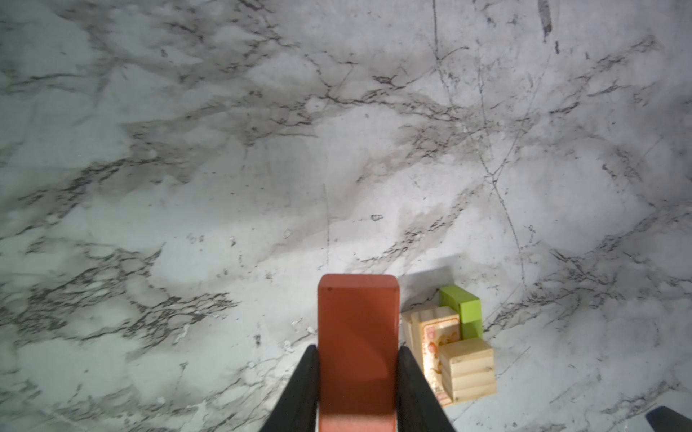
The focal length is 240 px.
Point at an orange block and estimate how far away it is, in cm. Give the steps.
Location: (356, 299)
Endpoints: (318, 353), (397, 353)
Apparent size = 397 - 318 = 79 px
Physical size ≈ 2.8 cm
Depth = focal length · physical size / apparent size = 240 · 2.8 / 79 = 8.5 cm
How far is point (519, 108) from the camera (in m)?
0.19
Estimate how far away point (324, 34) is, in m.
0.16
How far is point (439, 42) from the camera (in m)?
0.18
